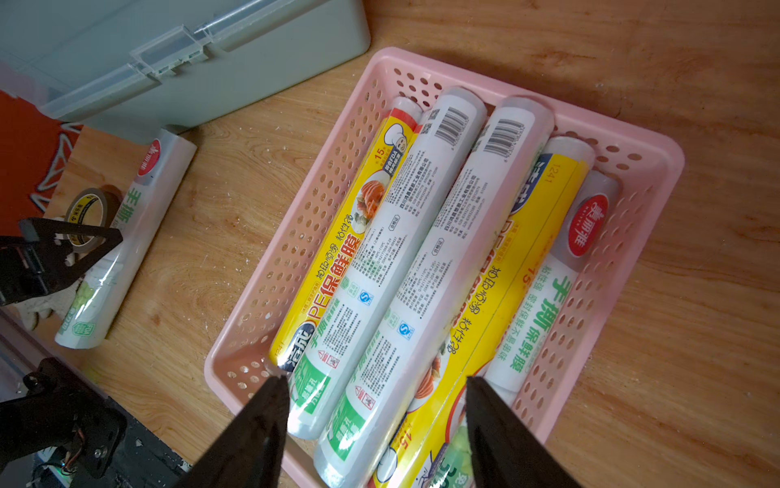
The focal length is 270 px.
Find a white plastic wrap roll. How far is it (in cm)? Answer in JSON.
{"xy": [434, 288], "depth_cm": 20.1}
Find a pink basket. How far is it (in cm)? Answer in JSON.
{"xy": [640, 155], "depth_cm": 20.0}
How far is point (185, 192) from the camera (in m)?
0.416
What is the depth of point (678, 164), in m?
0.183
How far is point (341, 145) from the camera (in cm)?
27.3
